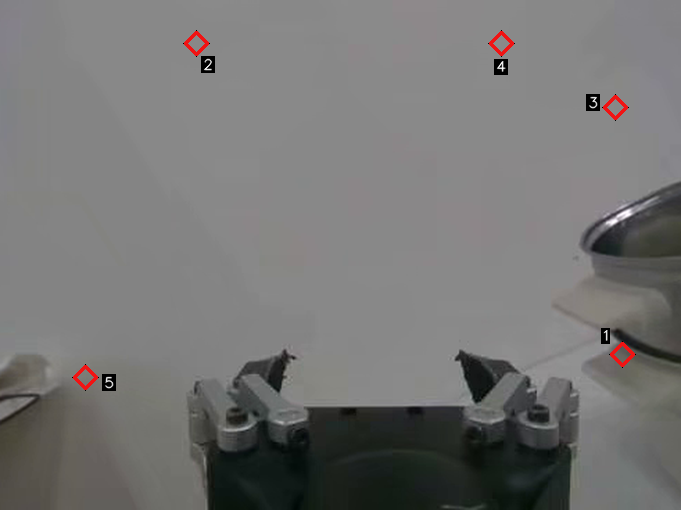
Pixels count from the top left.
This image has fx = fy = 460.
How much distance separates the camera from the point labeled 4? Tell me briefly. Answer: 0.602 m, roughly.
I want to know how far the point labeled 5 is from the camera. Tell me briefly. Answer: That's 0.663 m.
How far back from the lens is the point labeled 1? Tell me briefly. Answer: 0.352 m or so.
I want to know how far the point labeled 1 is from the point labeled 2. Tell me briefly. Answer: I get 0.588 m.
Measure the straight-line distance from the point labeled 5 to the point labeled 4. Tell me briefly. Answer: Approximately 0.746 m.
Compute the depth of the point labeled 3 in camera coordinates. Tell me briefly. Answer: I'd estimate 0.616 m.
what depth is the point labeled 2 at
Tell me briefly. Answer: Around 0.590 m.
